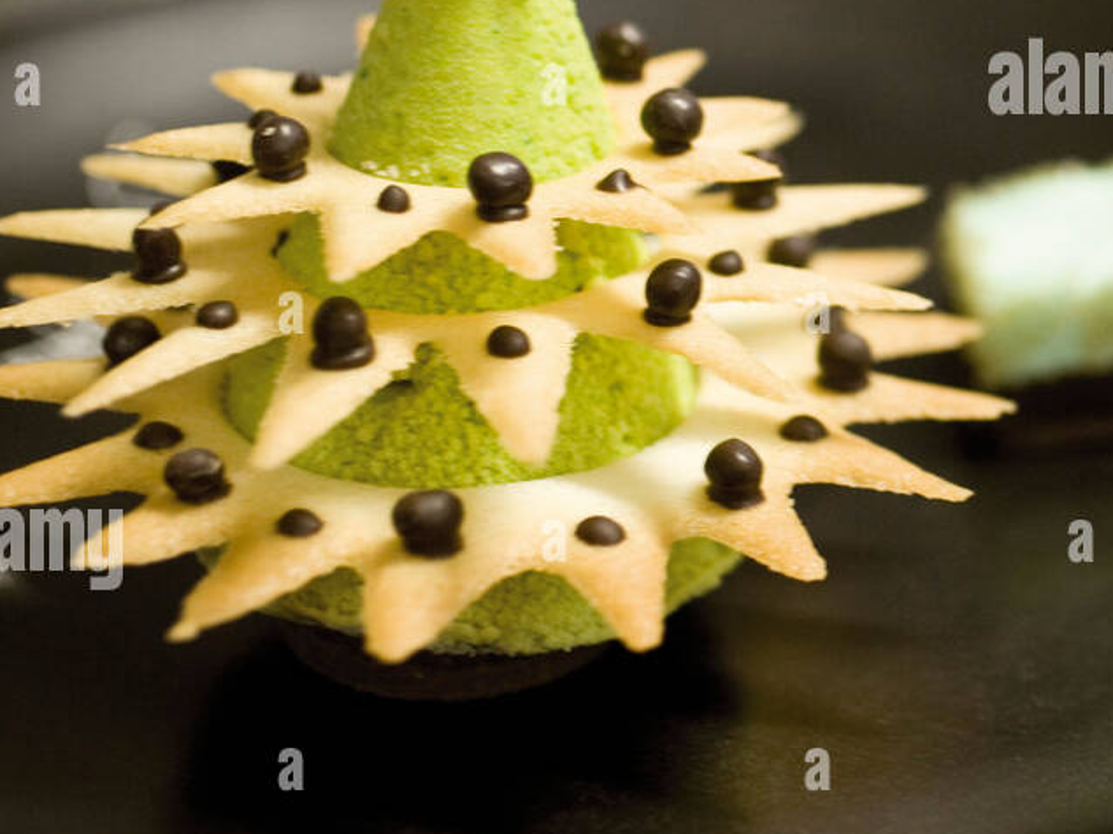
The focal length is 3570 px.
Estimate how far from the lens the dark chocolate base disc seen at [430, 668] is. A rough figure will do. Say it as you would aloud. thirty-eight centimetres
Say whether the green sponge cone seen at [474, 60] is located less than 30 centimetres from the camera that shot this. no
In this image, is point [74, 690] over 90 centimetres away from the camera? no
From the camera's point of view, is point [861, 111] or point [341, 369] farther away? point [861, 111]
Straight-line distance, the green sponge cone seen at [474, 60] to point [341, 369]? A rough figure will do. Say it as you would aloud. four centimetres
What's the distance to point [950, 643] from the camera position? A rough figure will do. Say it as you would aloud. forty centimetres
Roughly how far is point [74, 690] from the dark chocolate base disc seen at [430, 668] in the actual scene? A rough figure will do. Say it as you would aloud. four centimetres
Q: distance between point [950, 643] and point [861, 111]? A rough figure will do. Say it as you would aloud. twelve centimetres
